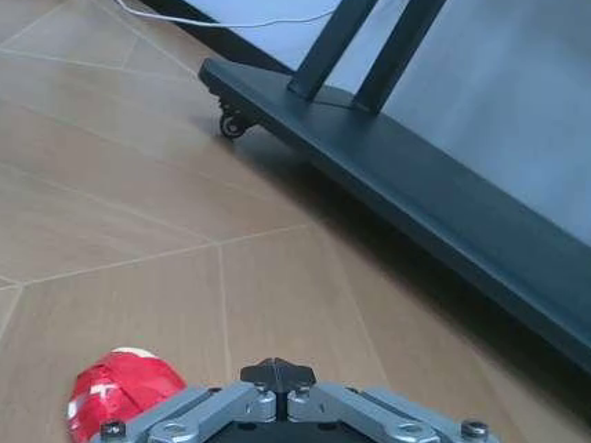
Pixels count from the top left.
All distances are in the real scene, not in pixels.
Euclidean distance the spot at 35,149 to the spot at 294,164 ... 39.8cm
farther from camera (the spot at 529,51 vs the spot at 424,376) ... the spot at 529,51
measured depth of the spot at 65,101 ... 59.3cm
